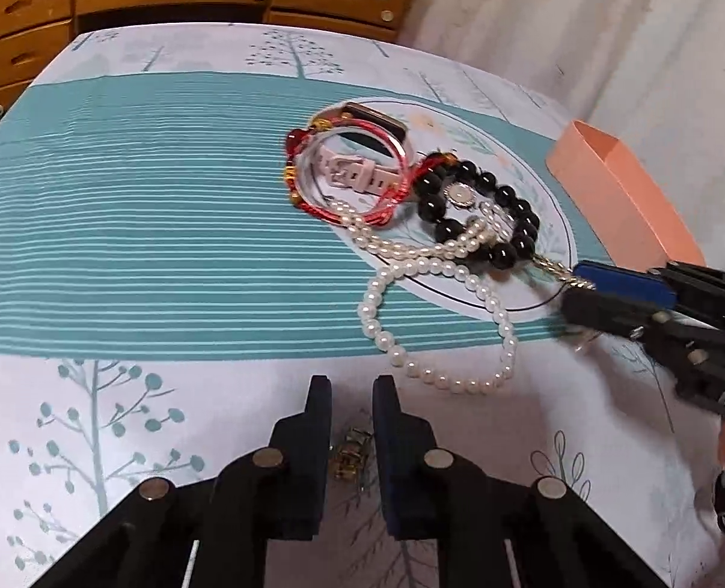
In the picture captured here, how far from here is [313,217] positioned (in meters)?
0.178

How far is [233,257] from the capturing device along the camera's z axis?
5.98 inches

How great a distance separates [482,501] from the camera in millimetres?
65

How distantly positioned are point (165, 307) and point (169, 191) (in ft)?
0.217

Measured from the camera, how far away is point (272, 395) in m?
0.126

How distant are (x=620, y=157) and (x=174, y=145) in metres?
0.434

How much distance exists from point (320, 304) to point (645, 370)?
22.7 cm

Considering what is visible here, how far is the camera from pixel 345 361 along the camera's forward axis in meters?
0.142

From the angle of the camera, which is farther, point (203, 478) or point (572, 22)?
point (572, 22)

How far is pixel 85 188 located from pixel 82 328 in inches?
3.25

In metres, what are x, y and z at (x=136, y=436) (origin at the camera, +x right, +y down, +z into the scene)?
(-0.076, 0.049, 0.102)

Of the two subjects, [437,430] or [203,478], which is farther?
[437,430]

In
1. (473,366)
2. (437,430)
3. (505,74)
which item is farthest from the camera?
(505,74)

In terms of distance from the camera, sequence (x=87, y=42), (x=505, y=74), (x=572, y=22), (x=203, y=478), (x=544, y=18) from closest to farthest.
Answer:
(x=203, y=478) < (x=87, y=42) < (x=572, y=22) < (x=544, y=18) < (x=505, y=74)

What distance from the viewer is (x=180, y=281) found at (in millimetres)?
138

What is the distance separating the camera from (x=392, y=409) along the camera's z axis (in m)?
0.100

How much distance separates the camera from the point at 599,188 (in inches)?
9.97

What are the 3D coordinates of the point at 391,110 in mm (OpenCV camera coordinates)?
(23, -143, 264)

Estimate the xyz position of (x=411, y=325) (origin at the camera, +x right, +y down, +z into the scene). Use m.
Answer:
(0.021, 0.014, 0.161)

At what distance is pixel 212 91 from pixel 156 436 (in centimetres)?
22.5

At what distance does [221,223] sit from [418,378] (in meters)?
0.111

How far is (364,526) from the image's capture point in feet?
0.359

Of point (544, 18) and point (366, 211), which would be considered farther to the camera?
point (544, 18)
